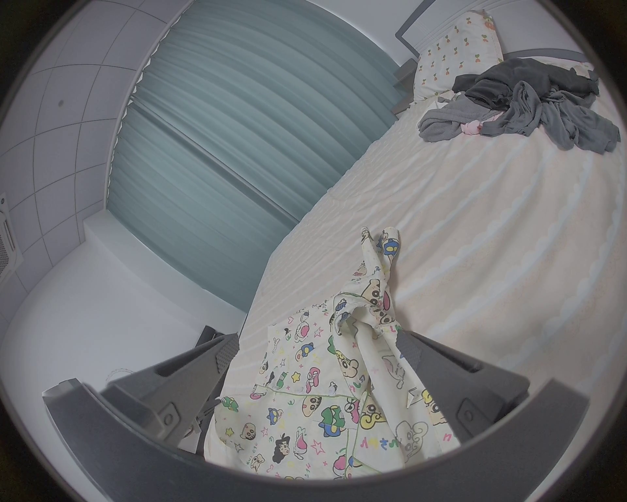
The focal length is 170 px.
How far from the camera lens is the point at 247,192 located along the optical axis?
145.4 cm

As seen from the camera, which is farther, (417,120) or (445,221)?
(417,120)

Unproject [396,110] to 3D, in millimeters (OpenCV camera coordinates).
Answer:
(707, -1191, 1080)

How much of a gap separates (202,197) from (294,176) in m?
0.96

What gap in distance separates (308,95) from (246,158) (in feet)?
2.42

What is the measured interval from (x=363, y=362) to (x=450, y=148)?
0.51 metres

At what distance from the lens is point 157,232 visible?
1677mm

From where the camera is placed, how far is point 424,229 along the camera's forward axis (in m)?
0.27

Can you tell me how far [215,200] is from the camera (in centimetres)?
149.3

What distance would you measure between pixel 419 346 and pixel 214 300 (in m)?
2.61

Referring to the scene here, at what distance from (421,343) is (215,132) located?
1.79 metres

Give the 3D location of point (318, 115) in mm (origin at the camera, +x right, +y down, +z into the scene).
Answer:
(42, -1073, 1119)

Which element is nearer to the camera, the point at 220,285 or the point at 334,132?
the point at 334,132

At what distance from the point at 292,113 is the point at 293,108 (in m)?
0.04

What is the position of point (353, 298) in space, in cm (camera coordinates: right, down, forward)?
(5.0, 5.9, 20.3)

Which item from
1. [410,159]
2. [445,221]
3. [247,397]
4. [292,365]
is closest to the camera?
[445,221]

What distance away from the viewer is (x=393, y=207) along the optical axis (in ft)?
1.31

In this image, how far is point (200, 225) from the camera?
163.6cm

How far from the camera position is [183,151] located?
1.22 m

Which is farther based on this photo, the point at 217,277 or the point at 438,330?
the point at 217,277

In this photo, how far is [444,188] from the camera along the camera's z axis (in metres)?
0.28

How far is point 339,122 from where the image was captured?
1.14 m

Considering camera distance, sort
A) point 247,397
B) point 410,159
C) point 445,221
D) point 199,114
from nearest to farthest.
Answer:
point 445,221 < point 247,397 < point 410,159 < point 199,114
